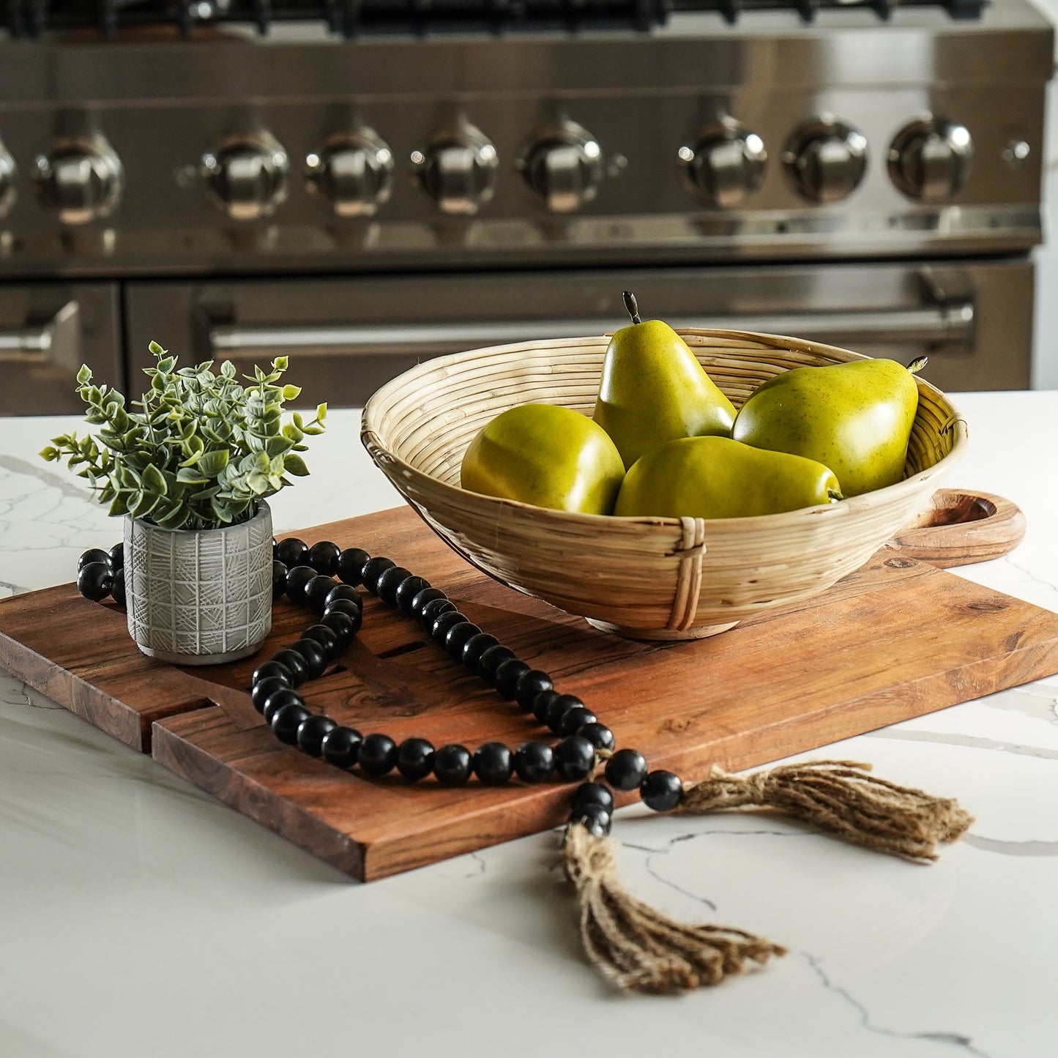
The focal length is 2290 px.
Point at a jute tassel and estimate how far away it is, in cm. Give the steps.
Location: (839, 805)
Edges: (689, 786), (966, 826)
Span in pixels = sqrt((966 - 689)**2 + (826 - 786)**2) = 280 px
True span ~ 12.6 cm
Depth = focal length * true span / span in pixels = 2290 * 12.6 / 280 = 103.0 cm
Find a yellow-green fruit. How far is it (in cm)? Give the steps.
Location: (722, 482)
Edges: (622, 484), (836, 479)
Span in pixels = sqrt((836 - 622)**2 + (484 - 479)**2) = 214 px
True span ~ 10.4 cm
Depth = focal length * true span / span in pixels = 2290 * 10.4 / 214 = 111.3 cm
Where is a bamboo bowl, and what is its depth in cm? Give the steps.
Location: (636, 550)
Edges: (370, 453), (915, 516)
Span in pixels = sqrt((915 - 370)**2 + (516 - 453)**2) = 549 px
True span ~ 26.7 cm
Depth = focal length * true span / span in pixels = 2290 * 26.7 / 549 = 111.4 cm
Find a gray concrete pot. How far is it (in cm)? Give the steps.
Location: (199, 589)
Edges: (127, 608), (271, 570)
Span in pixels = sqrt((271 - 127)**2 + (608 - 570)**2) = 149 px
True span ~ 7.3 cm
Depth = focal length * true span / span in pixels = 2290 * 7.3 / 149 = 112.2 cm
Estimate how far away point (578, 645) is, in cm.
117.5
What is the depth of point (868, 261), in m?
2.208
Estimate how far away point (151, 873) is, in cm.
99.7
